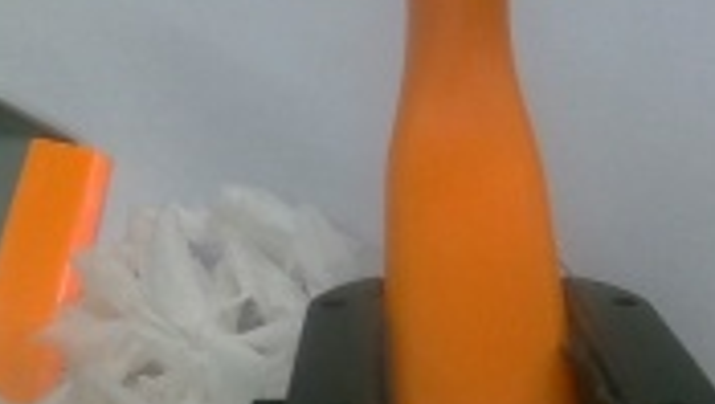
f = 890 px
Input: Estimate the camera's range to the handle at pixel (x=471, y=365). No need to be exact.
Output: 10 cm
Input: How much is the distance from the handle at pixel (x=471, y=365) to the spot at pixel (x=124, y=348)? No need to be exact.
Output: 10 cm
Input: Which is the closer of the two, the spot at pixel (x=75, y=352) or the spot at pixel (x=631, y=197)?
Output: the spot at pixel (x=75, y=352)
